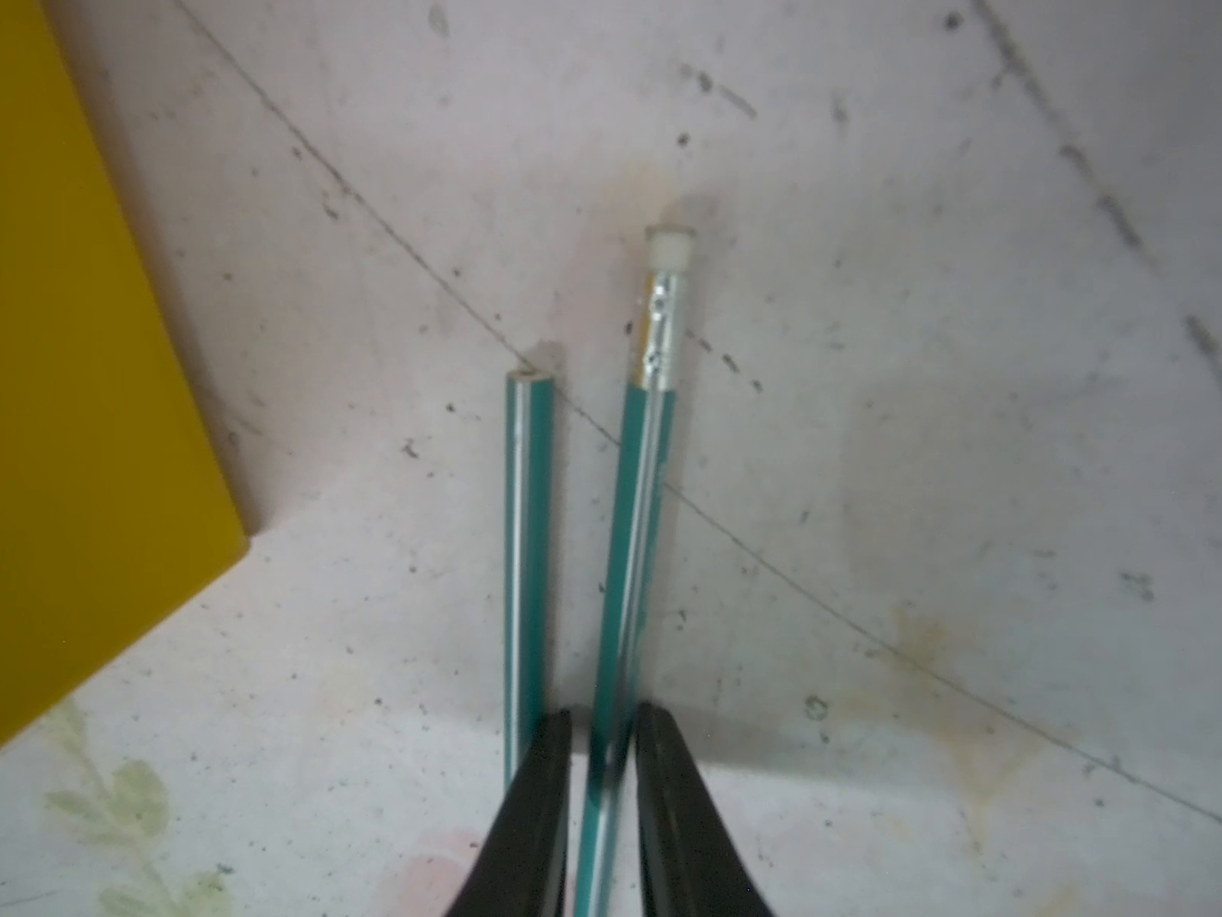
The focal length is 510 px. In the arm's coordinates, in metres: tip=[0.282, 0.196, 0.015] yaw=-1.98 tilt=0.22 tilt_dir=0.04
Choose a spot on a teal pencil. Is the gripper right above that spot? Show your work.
Teal pencil: pixel (662, 322)
Going straight down, the gripper lands at: (600, 741)
Offset right in the picture: about 0.009 m
Offset up in the picture: about 0.070 m
Picture right, in the arm's axes = (cos(yaw), sin(yaw)) = (cos(-1.98), sin(-1.98)) = (-0.398, -0.917)
Picture up, in the arm's axes = (-sin(yaw), cos(yaw)) = (0.917, -0.398)
Move = offset right * picture right + offset up * picture up = 0.009 * (-0.398, -0.917) + 0.070 * (0.917, -0.398) = (0.061, -0.036) m
Target = tip + move = (0.282, 0.196) + (0.061, -0.036) = (0.343, 0.160) m
Length of the move = sqrt(0.061^2 + (-0.036)^2) = 0.071 m
Lined up (within 0.02 m)? 0.071 >= 0.02, so no
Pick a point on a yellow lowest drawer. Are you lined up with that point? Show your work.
Yellow lowest drawer: pixel (56, 520)
Going straight down, the gripper lands at: (600, 741)
Offset right in the picture: about -0.065 m
Offset up in the picture: about 0.048 m
Picture right, in the arm's axes = (cos(yaw), sin(yaw)) = (cos(-1.98), sin(-1.98)) = (-0.398, -0.917)
Picture up, in the arm's axes = (-sin(yaw), cos(yaw)) = (0.917, -0.398)
Move = offset right * picture right + offset up * picture up = -0.065 * (-0.398, -0.917) + 0.048 * (0.917, -0.398) = (0.070, 0.041) m
Target = tip + move = (0.282, 0.196) + (0.070, 0.041) = (0.352, 0.237) m
Length of the move = sqrt(0.070^2 + 0.041^2) = 0.081 m
Lined up (within 0.02 m)? 0.081 >= 0.02, so no
